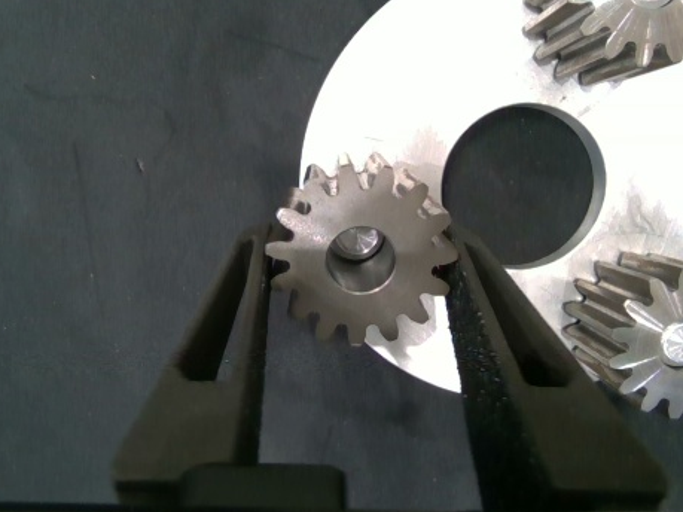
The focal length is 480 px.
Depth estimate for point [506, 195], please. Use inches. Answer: 6.3 inches
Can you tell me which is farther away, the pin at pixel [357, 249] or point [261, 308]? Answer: the pin at pixel [357, 249]
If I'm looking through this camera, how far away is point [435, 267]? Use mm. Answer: 113 millimeters
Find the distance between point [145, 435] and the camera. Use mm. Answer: 68 millimeters
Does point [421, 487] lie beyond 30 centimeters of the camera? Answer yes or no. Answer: no
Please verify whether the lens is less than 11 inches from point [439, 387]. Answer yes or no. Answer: yes
